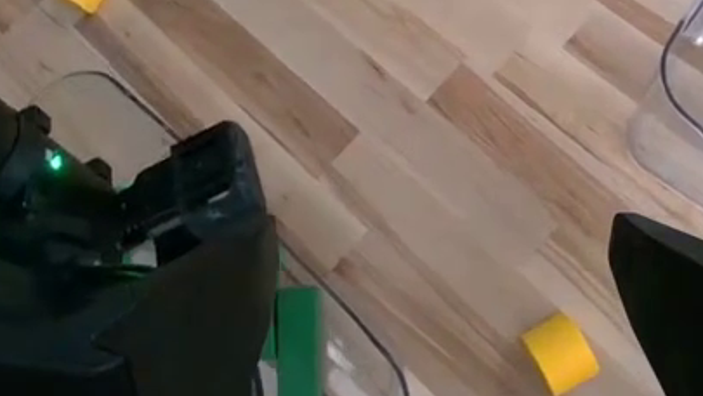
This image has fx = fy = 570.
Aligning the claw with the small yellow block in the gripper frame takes 8.0 cm to the right and 16.6 cm down.
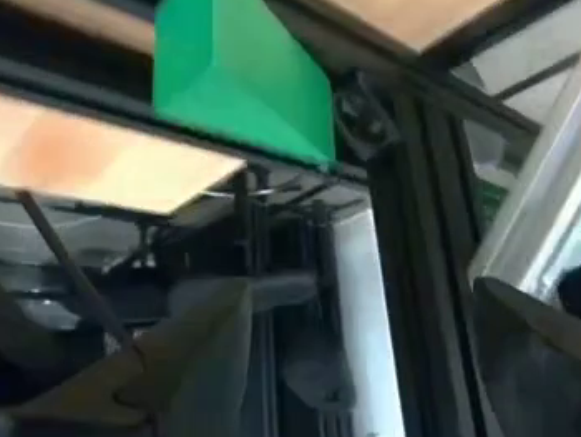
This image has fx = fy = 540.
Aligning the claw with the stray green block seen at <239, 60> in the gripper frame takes 2.9 cm to the left and 4.5 cm up.
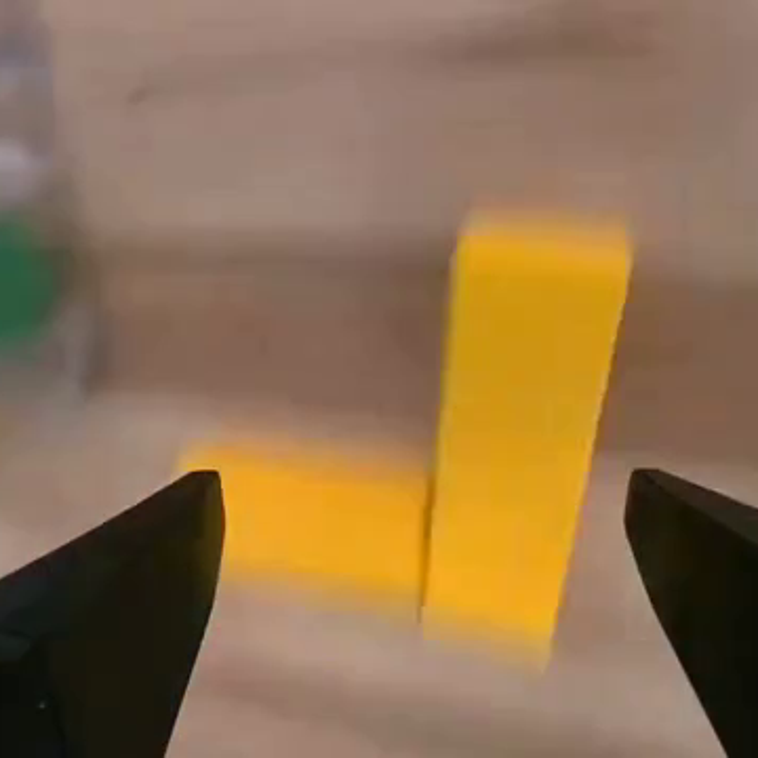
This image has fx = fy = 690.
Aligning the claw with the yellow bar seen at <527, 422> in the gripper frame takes 1.9 cm to the right and 0.2 cm up.
